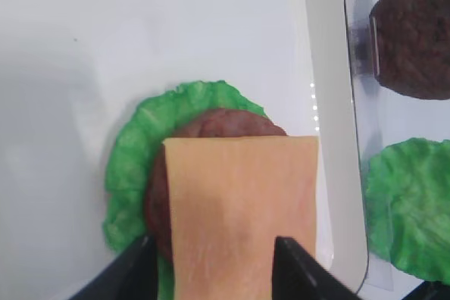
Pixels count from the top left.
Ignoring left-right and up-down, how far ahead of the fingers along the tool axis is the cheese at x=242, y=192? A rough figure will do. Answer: The fingertips would draw even with the cheese at x=242, y=192 after a forward move of 5 cm.
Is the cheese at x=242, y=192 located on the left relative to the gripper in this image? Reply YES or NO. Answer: NO.
